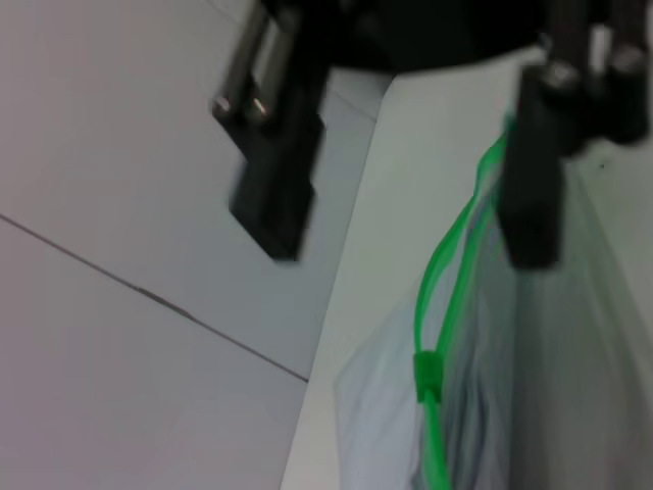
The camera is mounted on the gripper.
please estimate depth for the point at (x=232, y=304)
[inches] Approximately 21.0 inches
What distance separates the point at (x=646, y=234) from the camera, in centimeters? Approximately 27.3 centimeters
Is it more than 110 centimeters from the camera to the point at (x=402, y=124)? Nope
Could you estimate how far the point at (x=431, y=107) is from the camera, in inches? Approximately 25.0 inches
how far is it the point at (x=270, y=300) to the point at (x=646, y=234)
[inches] Approximately 13.7 inches
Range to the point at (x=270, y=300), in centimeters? Approximately 56.1 centimeters
